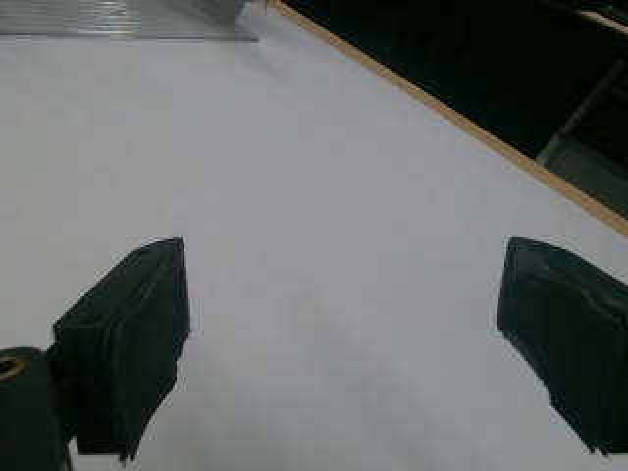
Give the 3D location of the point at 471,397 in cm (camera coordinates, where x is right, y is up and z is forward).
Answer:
(7.1, -7.2, 19.2)

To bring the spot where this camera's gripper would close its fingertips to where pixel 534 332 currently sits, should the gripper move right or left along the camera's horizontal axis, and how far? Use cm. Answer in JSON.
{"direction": "right", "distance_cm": 3.7}

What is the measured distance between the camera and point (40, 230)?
0.182 meters

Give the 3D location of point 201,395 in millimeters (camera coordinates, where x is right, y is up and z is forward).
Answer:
(-41, -58, 153)

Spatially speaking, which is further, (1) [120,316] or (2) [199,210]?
(2) [199,210]

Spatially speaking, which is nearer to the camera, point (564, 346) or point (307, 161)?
point (564, 346)

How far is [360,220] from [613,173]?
5.189ft

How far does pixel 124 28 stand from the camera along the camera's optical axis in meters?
0.346

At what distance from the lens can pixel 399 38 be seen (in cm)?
148.1

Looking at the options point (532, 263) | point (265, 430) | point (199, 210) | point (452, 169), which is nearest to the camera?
point (532, 263)

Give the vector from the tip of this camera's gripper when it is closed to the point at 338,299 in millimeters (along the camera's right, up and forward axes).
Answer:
(5, -25, 97)

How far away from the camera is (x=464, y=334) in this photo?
21.9 centimetres

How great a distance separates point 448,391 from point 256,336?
8.9 centimetres

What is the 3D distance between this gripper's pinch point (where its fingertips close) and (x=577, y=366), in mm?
57

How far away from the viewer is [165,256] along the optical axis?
0.084 m

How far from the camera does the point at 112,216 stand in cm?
20.0

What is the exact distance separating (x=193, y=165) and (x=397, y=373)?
159 millimetres

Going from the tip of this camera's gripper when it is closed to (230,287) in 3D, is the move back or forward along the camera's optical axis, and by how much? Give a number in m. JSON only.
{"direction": "forward", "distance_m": 0.080}

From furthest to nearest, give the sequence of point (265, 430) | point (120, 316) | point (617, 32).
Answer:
point (617, 32)
point (265, 430)
point (120, 316)

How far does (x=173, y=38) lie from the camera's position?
14.49 inches

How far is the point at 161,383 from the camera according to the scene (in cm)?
7.8

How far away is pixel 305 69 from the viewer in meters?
0.413

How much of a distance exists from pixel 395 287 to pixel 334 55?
331 mm

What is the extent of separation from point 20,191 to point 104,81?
0.123 meters

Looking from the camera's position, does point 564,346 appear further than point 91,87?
No

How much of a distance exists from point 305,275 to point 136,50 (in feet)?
0.801

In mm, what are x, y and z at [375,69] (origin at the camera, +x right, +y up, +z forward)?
(78, 209, 537)
